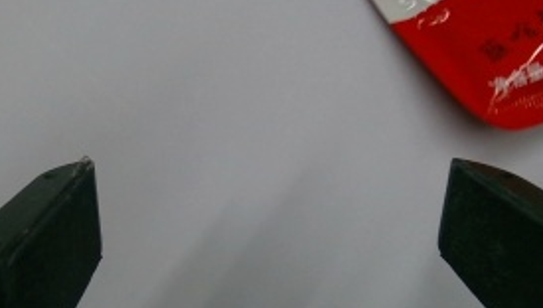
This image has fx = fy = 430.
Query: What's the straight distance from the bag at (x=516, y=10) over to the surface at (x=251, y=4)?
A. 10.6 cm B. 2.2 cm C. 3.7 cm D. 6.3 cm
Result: A
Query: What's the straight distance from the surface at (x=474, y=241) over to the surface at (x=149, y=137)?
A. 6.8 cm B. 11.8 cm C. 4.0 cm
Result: B
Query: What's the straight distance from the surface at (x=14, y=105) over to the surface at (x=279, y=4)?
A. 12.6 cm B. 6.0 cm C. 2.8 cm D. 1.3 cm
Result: A
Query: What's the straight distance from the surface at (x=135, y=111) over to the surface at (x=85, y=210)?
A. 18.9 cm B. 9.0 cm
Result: B
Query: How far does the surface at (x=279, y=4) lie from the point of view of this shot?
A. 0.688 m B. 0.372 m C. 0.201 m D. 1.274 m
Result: C
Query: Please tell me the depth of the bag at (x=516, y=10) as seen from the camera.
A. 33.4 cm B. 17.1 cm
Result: B
